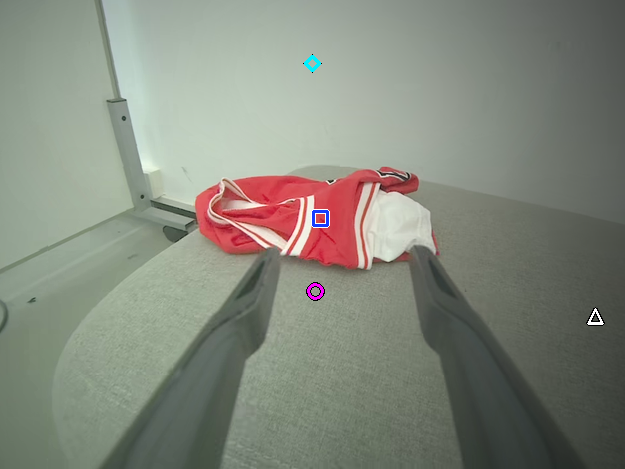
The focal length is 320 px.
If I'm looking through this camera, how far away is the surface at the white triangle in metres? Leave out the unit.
0.245

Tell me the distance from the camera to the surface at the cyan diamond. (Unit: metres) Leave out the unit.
0.698

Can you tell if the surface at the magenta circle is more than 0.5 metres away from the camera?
no

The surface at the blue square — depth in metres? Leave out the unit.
0.312

